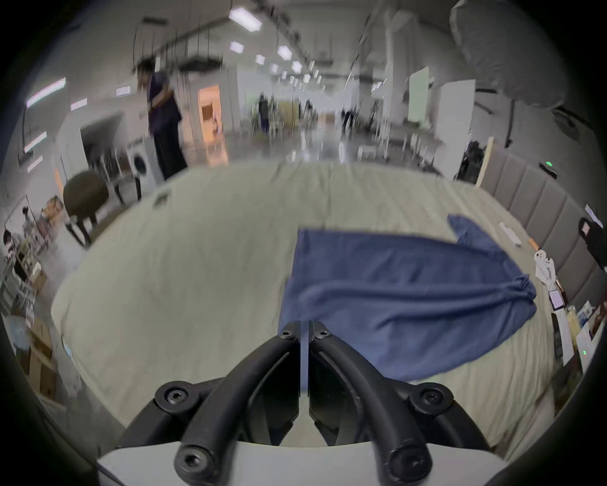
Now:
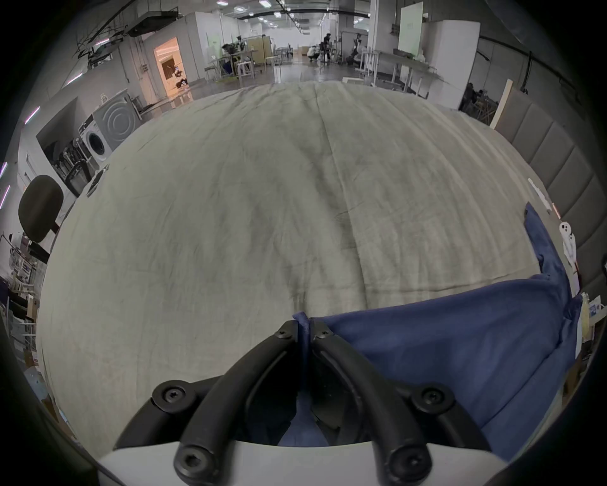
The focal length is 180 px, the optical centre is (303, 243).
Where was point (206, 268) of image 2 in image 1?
[270, 260]
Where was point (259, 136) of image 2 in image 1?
[294, 204]
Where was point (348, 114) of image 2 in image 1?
[346, 192]
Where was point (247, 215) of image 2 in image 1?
[290, 242]
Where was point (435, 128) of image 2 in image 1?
[407, 197]
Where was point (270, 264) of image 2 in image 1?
[300, 260]
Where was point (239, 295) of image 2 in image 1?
[286, 270]
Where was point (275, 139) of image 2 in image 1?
[303, 207]
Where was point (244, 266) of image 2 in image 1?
[289, 260]
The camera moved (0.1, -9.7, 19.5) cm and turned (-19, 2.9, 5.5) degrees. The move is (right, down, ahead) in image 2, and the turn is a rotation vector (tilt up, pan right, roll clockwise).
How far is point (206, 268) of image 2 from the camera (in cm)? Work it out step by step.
In image 1: (270, 260)
Lens distortion: too large to triangulate
Depth ≈ 14.3 cm
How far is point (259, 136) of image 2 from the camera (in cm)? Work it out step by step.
In image 1: (294, 204)
Lens distortion: too large to triangulate
Depth ≈ 25.1 cm
